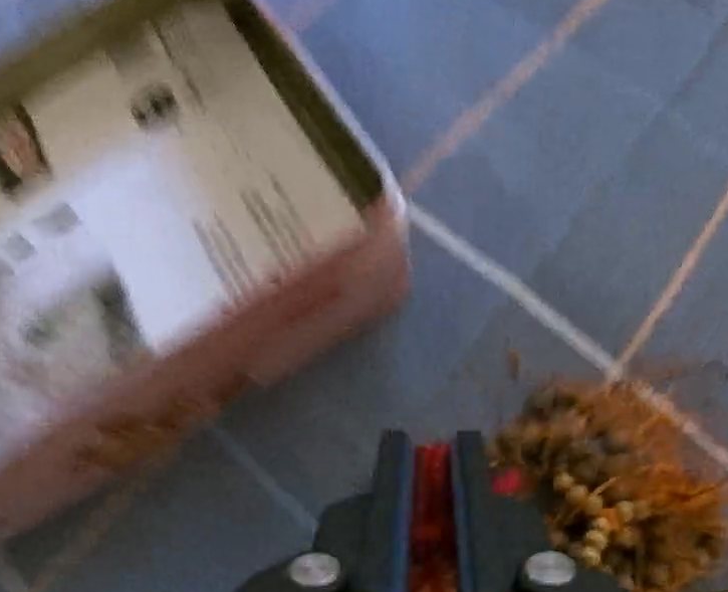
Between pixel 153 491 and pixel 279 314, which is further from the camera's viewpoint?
pixel 153 491

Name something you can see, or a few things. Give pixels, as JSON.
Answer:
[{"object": "red tassel", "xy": [432, 514]}]

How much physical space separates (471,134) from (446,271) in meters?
0.05

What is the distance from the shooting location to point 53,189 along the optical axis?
21.8 cm

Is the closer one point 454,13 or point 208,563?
point 208,563

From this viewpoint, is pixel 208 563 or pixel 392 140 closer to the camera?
pixel 208 563

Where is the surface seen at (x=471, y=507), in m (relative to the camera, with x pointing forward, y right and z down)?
(0.089, 0.016, 0.032)

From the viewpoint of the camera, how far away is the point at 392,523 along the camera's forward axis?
0.09m

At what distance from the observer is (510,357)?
0.576ft

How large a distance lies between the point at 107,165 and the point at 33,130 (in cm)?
4.5

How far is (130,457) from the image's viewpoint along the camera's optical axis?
171 millimetres

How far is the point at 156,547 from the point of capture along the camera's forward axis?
0.17m

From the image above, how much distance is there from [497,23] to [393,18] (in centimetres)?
4.2

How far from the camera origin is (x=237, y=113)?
0.22m

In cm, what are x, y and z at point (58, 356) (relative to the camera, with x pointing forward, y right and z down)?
(19.2, -10.5, 2.0)

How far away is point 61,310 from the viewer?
198mm

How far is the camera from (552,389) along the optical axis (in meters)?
0.17

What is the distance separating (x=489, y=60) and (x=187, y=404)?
16.1 cm
